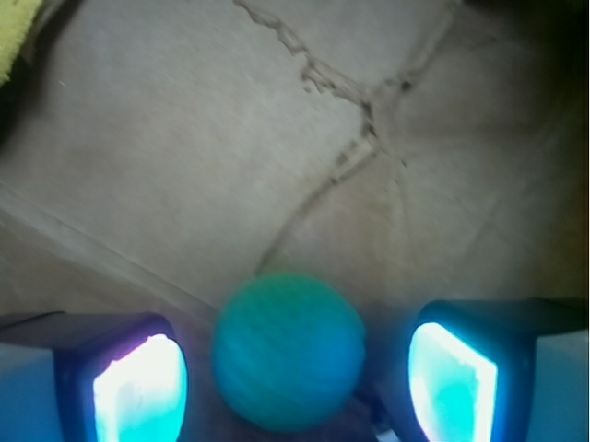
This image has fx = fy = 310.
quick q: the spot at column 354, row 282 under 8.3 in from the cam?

yes

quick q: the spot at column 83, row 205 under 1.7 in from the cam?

no

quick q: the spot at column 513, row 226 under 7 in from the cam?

yes

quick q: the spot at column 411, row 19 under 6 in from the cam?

yes

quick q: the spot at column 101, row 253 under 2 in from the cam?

no

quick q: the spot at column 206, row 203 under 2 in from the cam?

no

